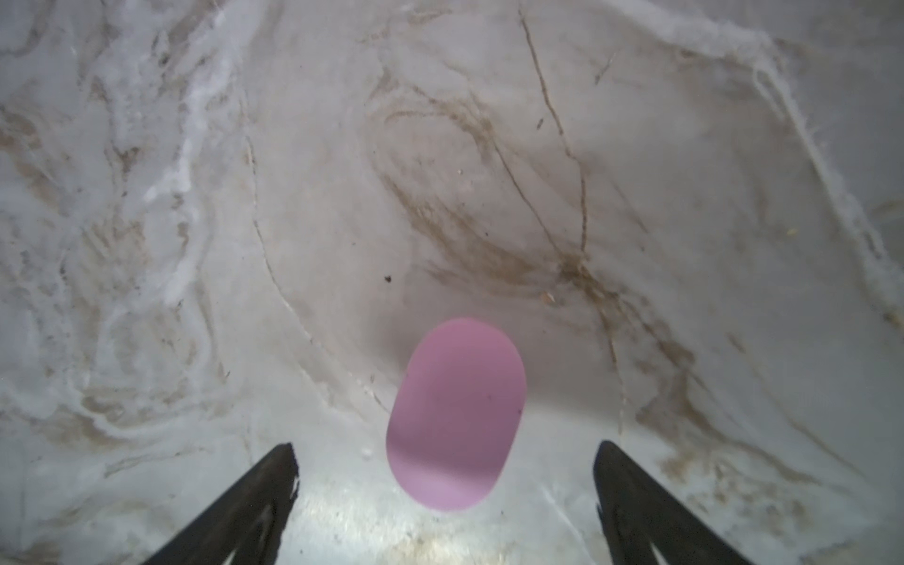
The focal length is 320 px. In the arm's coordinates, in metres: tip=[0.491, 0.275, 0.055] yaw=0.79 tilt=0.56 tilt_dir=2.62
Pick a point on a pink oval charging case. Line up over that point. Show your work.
Pink oval charging case: at (458, 416)
Going straight down, the gripper lands at: (446, 447)
Gap right in the image: about 0.004 m
Gap up in the image: about 0.010 m
Image right, in the arm's axes = (cos(yaw), sin(yaw)) = (cos(0.79), sin(0.79)) = (0.704, 0.710)
Image up, in the arm's axes = (-sin(yaw), cos(yaw)) = (-0.710, 0.704)
Move = gap right * image right + gap up * image up = 0.004 * (0.704, 0.710) + 0.010 * (-0.710, 0.704) = (-0.004, 0.010) m
Target = tip + move = (0.491, 0.275) + (-0.004, 0.010) = (0.487, 0.285) m
Distance to move = sqrt((-0.004)^2 + 0.010^2) = 0.011 m
Lined up before moving (within 0.02 m)? 0.011 < 0.02, so yes
